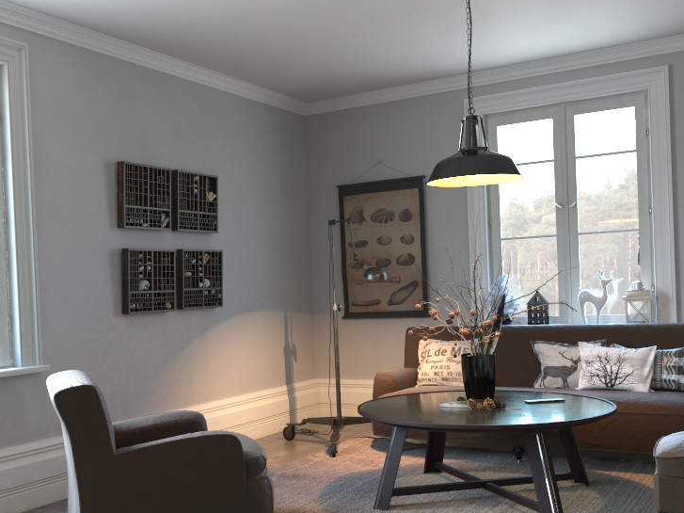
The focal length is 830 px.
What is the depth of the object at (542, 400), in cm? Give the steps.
Opposite edges: (524, 402), (565, 400)
Actual size ≈ 21.6 cm
Size in the image = √((565 − 524)² + (402 − 400)²) = 41 px
Distance from the camera = focal length × actual size / size in the image = 830 × 21.6 / 41 = 437.3 cm
